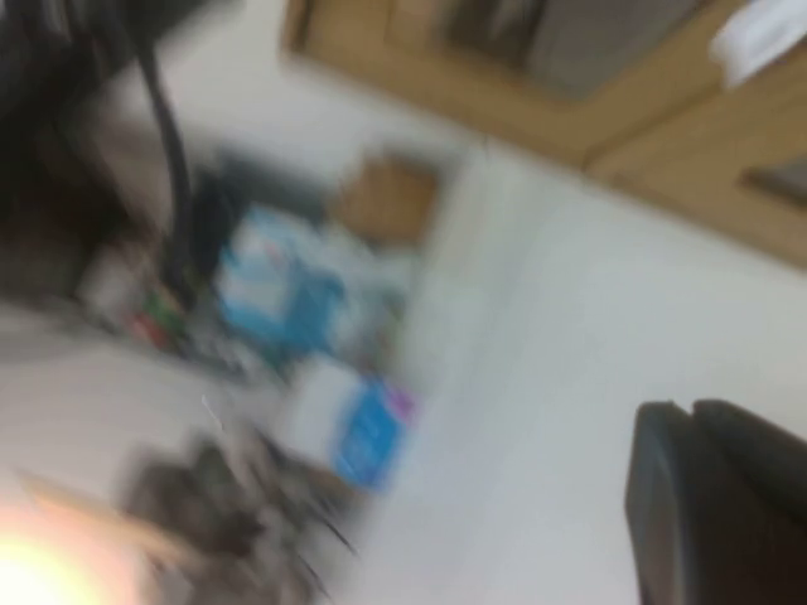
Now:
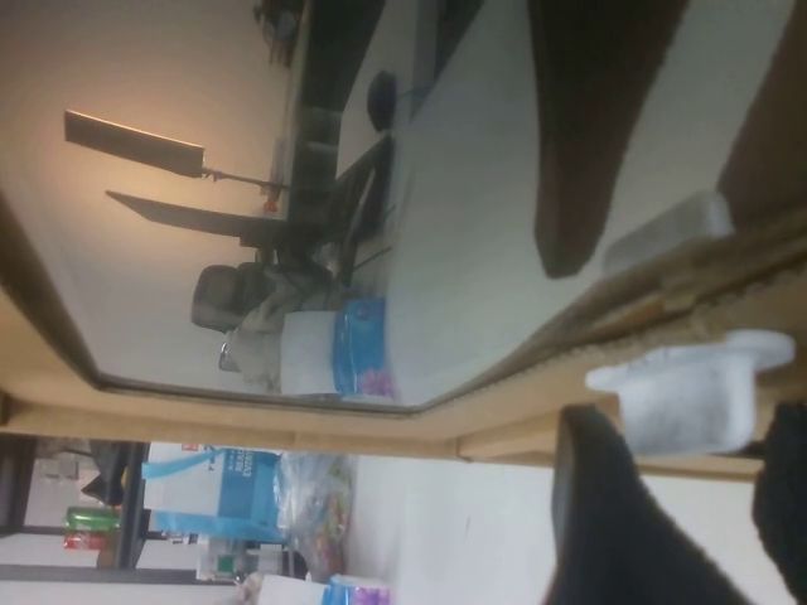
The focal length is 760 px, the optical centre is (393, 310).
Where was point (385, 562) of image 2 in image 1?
[420, 386]
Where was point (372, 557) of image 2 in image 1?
[407, 384]
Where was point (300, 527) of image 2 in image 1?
[350, 349]
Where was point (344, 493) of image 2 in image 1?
[394, 331]
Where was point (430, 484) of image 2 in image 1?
[482, 323]
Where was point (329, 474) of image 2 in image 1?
[385, 311]
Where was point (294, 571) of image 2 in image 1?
hidden
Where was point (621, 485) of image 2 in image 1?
on the gripper
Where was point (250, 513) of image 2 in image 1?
[305, 327]
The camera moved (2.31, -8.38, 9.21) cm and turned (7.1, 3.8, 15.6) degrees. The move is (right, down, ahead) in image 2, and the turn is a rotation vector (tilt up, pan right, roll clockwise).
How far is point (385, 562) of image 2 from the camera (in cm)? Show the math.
Same point in image 1: (420, 386)
Lens distortion: small
Without the rotation = (420, 386) rotated by (-7.1, -3.8, -15.6) degrees = (403, 478)
Disparity in y = 478 - 562 = -84 px
Pixels from centre = 478 - 310 = 168 px
Depth = (focal length · move down - pixels from centre · move ahead) / disparity = (760 · (-8.38) - 168 · 9.21) / (-84) = (-6368.8 - 1547.28) / (-84) = -7916.08 / (-84) = 94.2 cm
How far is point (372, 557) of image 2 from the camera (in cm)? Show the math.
Same point in image 1: (407, 384)
Lens distortion: small
Without the rotation = (407, 384) rotated by (-7.1, -3.8, -15.6) degrees = (390, 480)
Disparity in y = 480 - 557 = -77 px
Pixels from centre = 480 - 310 = 170 px
Depth = (focal length · move down - pixels from centre · move ahead) / disparity = (760 · (-8.38) - 170 · 9.21) / (-77) = (-6368.8 - 1565.7) / (-77) = -7934.5 / (-77) = 103.0 cm
